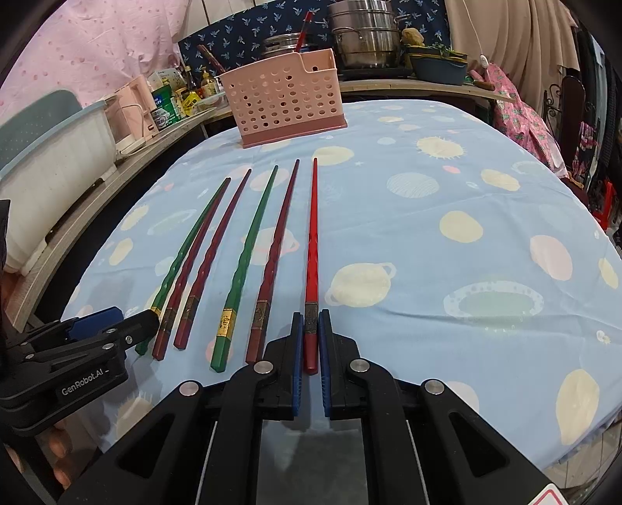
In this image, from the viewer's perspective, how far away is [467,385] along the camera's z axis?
85 millimetres

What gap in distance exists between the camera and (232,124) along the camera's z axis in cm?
71.2

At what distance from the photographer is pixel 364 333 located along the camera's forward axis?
0.12m

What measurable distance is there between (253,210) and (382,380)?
0.642 ft

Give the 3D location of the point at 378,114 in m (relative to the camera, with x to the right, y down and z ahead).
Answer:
(0.126, -0.281, 0.388)

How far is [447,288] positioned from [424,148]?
0.683 feet

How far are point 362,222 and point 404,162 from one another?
11.2cm

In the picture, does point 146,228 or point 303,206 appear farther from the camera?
point 146,228

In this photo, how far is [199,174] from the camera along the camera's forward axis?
1.123 feet

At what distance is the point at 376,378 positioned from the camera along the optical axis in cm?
6.7

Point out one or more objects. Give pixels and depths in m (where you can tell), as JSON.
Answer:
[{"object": "bright red chopstick", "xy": [311, 248], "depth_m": 0.166}, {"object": "pink kettle", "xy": [124, 113]}]

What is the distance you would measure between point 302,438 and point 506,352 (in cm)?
11.0

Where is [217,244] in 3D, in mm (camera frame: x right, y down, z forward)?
(-83, -14, 197)

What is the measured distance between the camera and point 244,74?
28.3 cm

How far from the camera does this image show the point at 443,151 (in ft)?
0.79

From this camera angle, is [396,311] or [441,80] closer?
[396,311]

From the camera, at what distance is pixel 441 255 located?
0.14 metres

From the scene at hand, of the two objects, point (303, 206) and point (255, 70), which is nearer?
point (303, 206)
